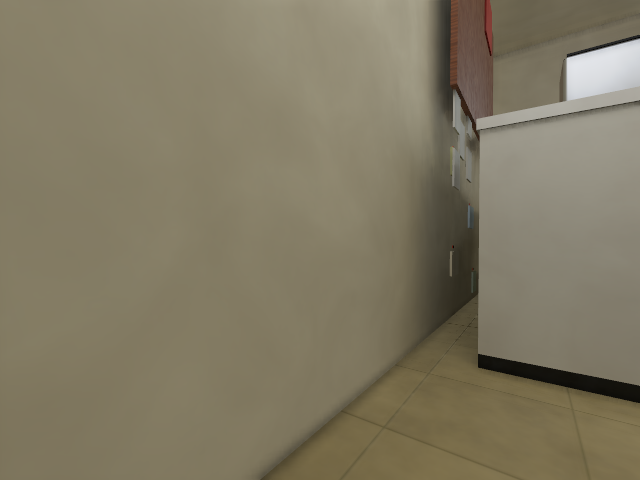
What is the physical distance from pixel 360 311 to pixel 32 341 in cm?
71.7

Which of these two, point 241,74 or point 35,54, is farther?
point 241,74

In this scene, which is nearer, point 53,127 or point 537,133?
point 53,127

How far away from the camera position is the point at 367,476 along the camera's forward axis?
0.573 meters

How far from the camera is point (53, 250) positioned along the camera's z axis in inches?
12.52

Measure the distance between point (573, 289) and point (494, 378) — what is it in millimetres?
376

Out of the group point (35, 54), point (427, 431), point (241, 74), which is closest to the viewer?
point (35, 54)

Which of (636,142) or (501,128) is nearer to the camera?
(636,142)

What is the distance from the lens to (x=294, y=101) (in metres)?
0.637

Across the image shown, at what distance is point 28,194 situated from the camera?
0.302 meters

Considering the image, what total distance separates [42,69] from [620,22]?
4.652 metres

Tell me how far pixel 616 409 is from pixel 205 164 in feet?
3.913

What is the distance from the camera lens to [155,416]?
405 millimetres

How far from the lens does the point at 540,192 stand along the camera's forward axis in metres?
1.000

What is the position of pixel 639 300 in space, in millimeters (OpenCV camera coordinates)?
(909, 172, 864)

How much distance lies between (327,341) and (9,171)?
63.5 centimetres

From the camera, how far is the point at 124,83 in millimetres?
372

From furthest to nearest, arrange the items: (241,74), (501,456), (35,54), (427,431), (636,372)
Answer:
(636,372), (427,431), (501,456), (241,74), (35,54)

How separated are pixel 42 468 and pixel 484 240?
119.5 centimetres

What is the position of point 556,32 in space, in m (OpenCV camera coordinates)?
(2.489, -2.184, 3.197)

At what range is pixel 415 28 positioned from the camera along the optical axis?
1282 mm

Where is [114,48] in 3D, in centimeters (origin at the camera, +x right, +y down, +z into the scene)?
(-24.6, -22.9, 36.3)

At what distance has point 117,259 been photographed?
0.367m
